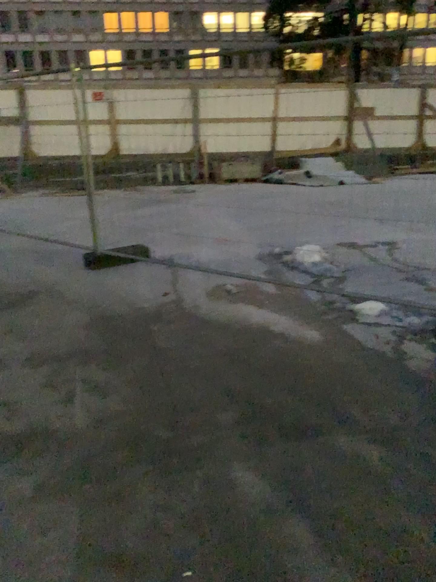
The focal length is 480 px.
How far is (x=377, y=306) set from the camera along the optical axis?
378 cm

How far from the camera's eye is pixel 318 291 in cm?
411

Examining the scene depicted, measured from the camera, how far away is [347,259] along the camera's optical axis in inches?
192

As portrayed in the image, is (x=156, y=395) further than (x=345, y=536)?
Yes

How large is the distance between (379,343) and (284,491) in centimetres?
156

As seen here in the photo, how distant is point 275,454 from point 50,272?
334 centimetres

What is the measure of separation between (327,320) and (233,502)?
6.37ft

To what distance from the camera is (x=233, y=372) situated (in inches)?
116

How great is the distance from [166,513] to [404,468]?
105cm

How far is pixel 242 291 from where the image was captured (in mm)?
4254

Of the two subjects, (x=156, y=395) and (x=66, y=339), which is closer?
(x=156, y=395)

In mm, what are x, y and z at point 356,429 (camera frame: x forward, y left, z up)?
(2387, -693, -720)

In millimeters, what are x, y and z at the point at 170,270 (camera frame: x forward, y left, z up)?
(4801, 467, 140)

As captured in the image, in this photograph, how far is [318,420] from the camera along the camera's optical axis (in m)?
2.47

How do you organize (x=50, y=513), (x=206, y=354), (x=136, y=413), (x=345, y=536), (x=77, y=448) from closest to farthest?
(x=345, y=536) < (x=50, y=513) < (x=77, y=448) < (x=136, y=413) < (x=206, y=354)

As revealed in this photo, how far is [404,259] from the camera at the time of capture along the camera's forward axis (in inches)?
190

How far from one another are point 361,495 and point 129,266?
347cm

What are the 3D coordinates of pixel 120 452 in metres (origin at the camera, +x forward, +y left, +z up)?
(2.26, 0.45, -0.79)

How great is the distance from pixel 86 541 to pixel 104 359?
1.44m

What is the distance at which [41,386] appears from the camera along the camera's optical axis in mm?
2822

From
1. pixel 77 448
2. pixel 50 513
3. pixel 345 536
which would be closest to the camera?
pixel 345 536

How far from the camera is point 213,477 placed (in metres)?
2.09

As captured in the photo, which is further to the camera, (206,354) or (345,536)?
(206,354)
